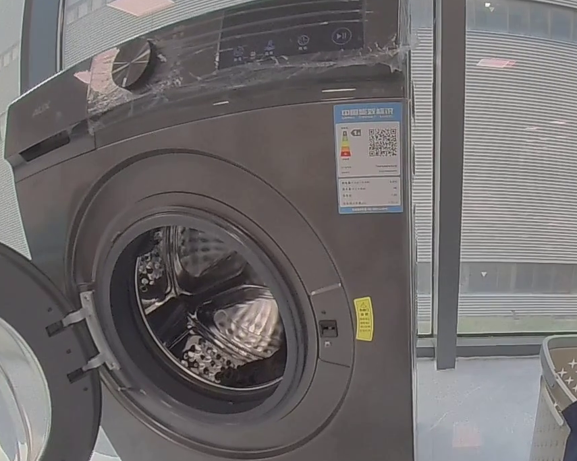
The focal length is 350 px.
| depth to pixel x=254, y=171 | 40.1 centimeters. |
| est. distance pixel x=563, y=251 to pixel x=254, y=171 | 112.0 centimeters. |
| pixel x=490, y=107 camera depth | 98.1 centimeters. |
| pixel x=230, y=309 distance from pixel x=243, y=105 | 52.6 centimeters. |
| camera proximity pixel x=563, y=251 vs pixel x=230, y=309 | Pixel x=230, y=309. |
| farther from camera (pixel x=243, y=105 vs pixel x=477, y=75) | Pixel x=477, y=75. |
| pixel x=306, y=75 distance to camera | 36.0 centimeters. |
